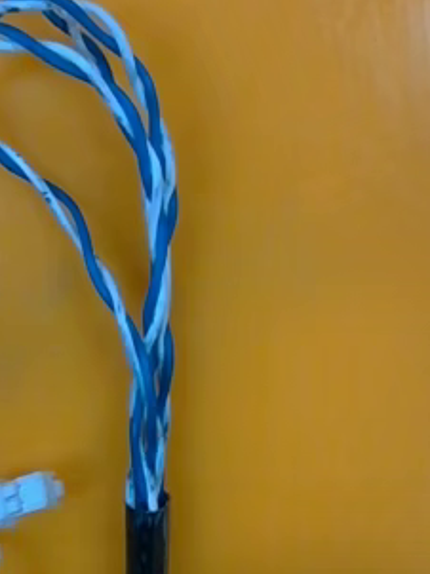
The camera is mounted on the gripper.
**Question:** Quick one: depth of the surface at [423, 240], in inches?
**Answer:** Close to 3.7 in.

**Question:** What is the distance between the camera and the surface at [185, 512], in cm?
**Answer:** Estimated at 9.4 cm.

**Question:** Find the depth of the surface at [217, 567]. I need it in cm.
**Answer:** The depth is 9.5 cm.

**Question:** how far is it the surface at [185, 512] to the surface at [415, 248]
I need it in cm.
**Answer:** The distance is about 4.3 cm.

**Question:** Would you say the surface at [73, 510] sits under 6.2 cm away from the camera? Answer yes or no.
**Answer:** no

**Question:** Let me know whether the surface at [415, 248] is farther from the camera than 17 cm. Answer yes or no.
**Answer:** no

